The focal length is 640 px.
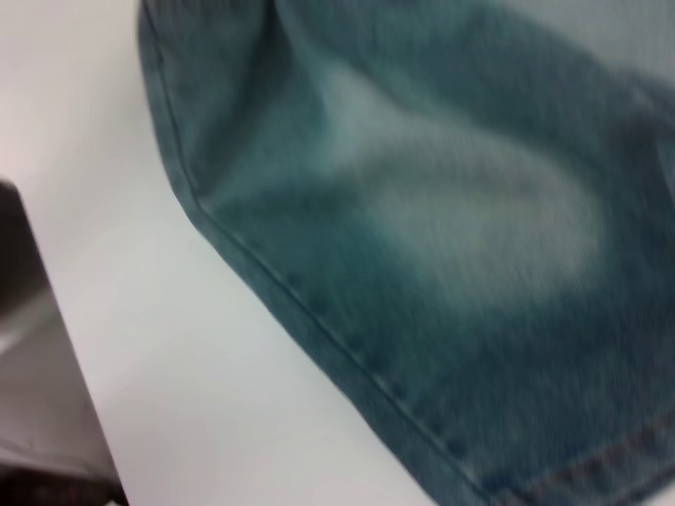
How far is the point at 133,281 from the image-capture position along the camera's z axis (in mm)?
398

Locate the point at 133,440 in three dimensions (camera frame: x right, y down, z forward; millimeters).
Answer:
(-113, 99, 344)

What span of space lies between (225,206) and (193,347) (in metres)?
0.089

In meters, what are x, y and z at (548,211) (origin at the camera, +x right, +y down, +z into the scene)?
(0.096, -0.020, 0.300)

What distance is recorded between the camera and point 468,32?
1.225 feet

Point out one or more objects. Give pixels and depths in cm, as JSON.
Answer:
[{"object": "bench", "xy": [190, 370], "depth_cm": 34.9}, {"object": "shorts", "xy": [443, 211], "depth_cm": 32.3}]

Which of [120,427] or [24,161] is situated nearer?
[120,427]

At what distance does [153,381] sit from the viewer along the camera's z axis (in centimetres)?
35.6

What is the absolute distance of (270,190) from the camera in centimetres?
37.8

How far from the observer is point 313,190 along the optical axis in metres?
0.365

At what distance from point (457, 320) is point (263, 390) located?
10.5cm

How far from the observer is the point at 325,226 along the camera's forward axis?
0.351m

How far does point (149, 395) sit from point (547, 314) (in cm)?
21.5

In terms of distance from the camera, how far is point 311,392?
31.3 cm

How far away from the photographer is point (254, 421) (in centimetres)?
31.8

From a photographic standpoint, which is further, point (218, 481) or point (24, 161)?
point (24, 161)

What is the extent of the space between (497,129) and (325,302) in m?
0.128
